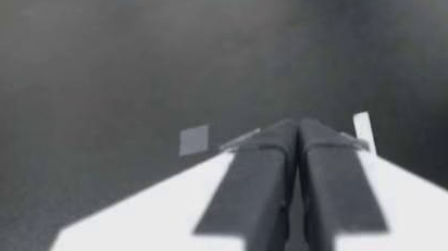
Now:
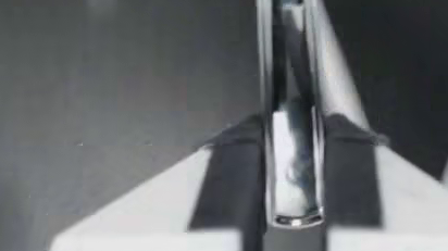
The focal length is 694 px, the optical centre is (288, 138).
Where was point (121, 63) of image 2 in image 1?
hidden
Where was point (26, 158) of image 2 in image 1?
hidden
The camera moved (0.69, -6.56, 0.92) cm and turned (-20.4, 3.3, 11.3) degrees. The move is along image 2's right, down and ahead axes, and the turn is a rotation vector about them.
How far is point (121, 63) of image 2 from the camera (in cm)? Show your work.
In image 1: hidden, so can't triangulate
Depth by eye: about 38.8 cm
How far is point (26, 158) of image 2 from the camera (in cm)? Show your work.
In image 1: hidden, so can't triangulate
Depth by eye: about 38.2 cm
